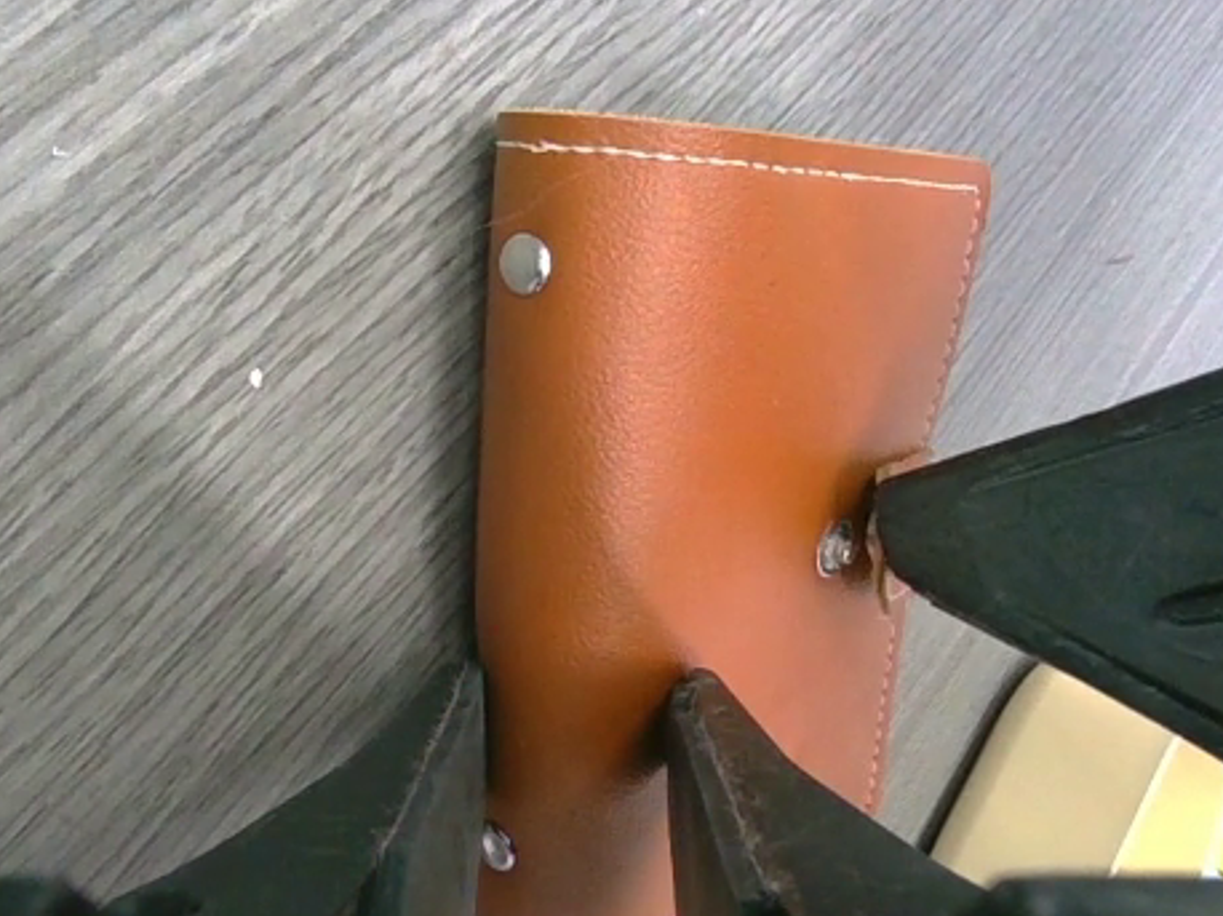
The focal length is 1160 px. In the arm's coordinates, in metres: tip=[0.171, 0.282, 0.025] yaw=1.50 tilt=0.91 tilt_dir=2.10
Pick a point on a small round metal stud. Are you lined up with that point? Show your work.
Small round metal stud: at (524, 260)
Where the gripper would land, going straight down: (568, 693)
Error right in the picture ≈ -0.005 m
Error up in the picture ≈ 0.055 m
Picture right, in the arm's axes = (cos(yaw), sin(yaw)) = (cos(1.50), sin(1.50)) = (0.071, 0.997)
Picture up, in the arm's axes = (-sin(yaw), cos(yaw)) = (-0.997, 0.071)
Move = error right × picture right + error up × picture up = -0.005 × (0.071, 0.997) + 0.055 × (-0.997, 0.071) = (-0.055, -0.001) m
Target = tip + move = (0.171, 0.282) + (-0.055, -0.001) = (0.116, 0.281) m
Length of the move = √((-0.055)² + (-0.001)²) = 0.055 m
Lined up (within 0.02 m)? 0.055 ≥ 0.02, so no
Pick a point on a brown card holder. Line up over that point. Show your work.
Brown card holder: at (727, 265)
Where the gripper would land, going straight down: (568, 693)
Error right in the picture ≈ 0.010 m
Error up in the picture ≈ 0.055 m
Picture right, in the arm's axes = (cos(yaw), sin(yaw)) = (cos(1.50), sin(1.50)) = (0.071, 0.997)
Picture up, in the arm's axes = (-sin(yaw), cos(yaw)) = (-0.997, 0.071)
Move = error right × picture right + error up × picture up = 0.010 × (0.071, 0.997) + 0.055 × (-0.997, 0.071) = (-0.054, 0.014) m
Target = tip + move = (0.171, 0.282) + (-0.054, 0.014) = (0.117, 0.296) m
Length of the move = √((-0.054)² + 0.014²) = 0.056 m
Lined up before the move (within 0.02 m)? 0.056 ≥ 0.02, so no
